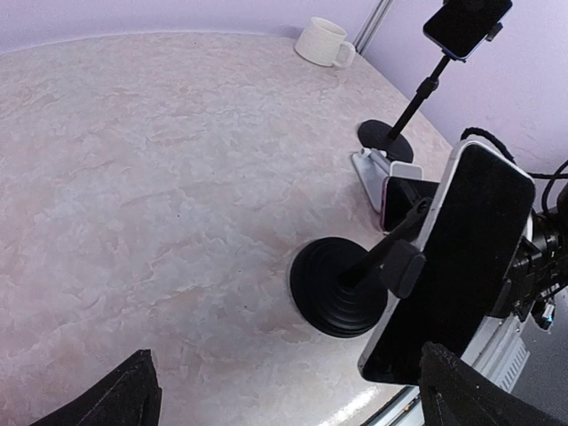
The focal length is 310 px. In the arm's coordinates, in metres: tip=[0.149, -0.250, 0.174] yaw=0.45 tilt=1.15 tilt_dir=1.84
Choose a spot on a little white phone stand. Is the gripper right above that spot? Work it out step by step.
Little white phone stand: at (374, 168)
Going straight down, the gripper lands at: (213, 397)
Error right in the image: about 0.203 m
Error up in the image: about 0.314 m
Image right, in the arm's axes = (cos(yaw), sin(yaw)) = (cos(0.45), sin(0.45)) = (0.900, 0.435)
Image up, in the arm's axes = (-sin(yaw), cos(yaw)) = (-0.435, 0.900)
Move = error right * image right + error up * image up = 0.203 * (0.900, 0.435) + 0.314 * (-0.435, 0.900) = (0.046, 0.371) m
Target = tip + move = (0.149, -0.250) + (0.046, 0.371) = (0.195, 0.121) m
Length of the move = sqrt(0.046^2 + 0.371^2) = 0.374 m
Lined up (within 0.02 m)? 0.374 >= 0.02, so no
